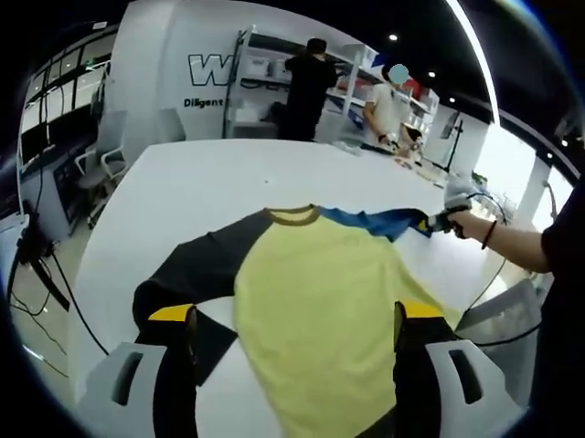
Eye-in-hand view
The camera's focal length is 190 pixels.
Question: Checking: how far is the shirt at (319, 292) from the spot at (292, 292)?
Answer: 4.0 cm.

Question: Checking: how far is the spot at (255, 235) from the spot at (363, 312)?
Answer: 23.0 cm.

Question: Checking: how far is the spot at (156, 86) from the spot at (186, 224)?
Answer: 233.3 cm.

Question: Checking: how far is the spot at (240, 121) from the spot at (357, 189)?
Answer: 171.2 cm.

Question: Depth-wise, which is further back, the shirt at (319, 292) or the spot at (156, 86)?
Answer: The spot at (156, 86).

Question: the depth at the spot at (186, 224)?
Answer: 34.4 cm.

